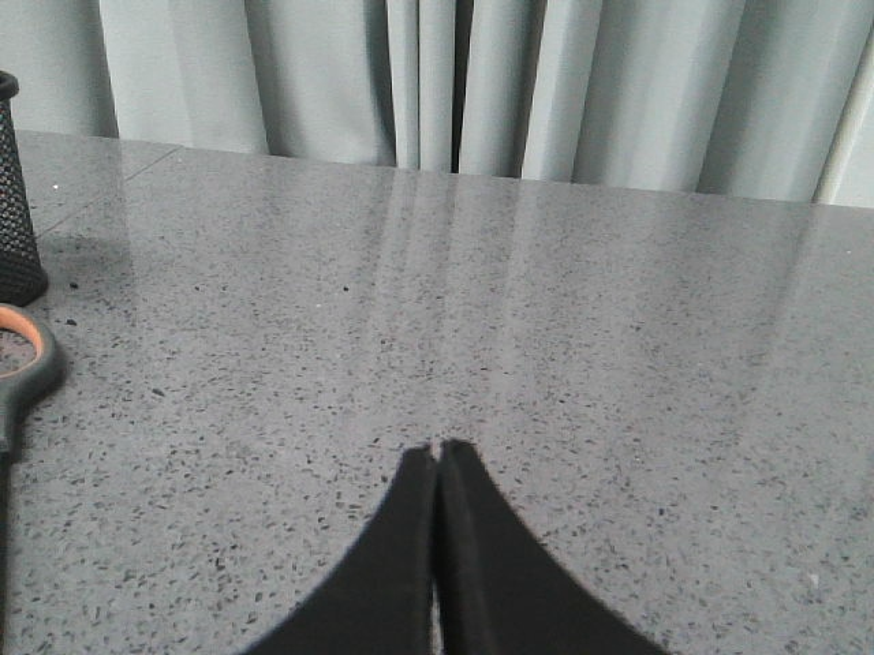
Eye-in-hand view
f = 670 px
- how far left-right is the scissors handle @ [27, 370] relative to the hand
- left by 6.0 in
- How far does the hand need to go straight ahead to be even with the scissors handle @ [27, 370]?
- 5.2 in
